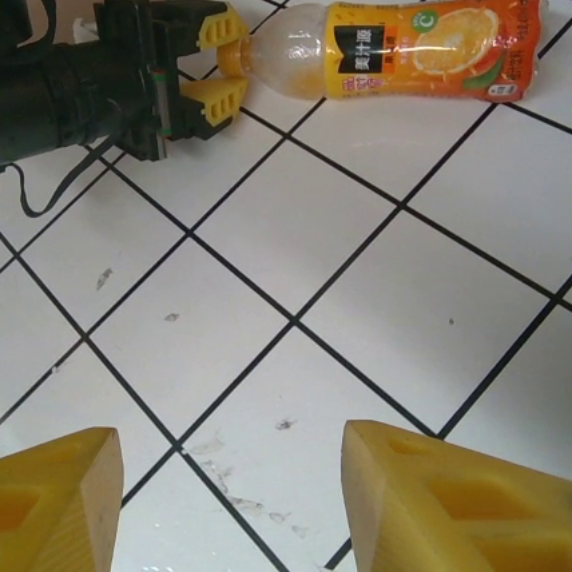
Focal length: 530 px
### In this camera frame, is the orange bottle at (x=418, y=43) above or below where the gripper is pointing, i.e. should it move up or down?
up

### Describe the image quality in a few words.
Slightly soft and grainy, but clear enough.

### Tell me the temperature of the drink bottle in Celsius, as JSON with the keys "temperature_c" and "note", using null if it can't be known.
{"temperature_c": null, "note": "The bottle's temperature can't be told from a photo."}

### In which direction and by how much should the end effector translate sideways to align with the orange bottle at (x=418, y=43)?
0.118 m right

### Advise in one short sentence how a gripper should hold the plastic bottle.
Grip it gently around the body, since the thin plastic can dent if squeezed too hard.

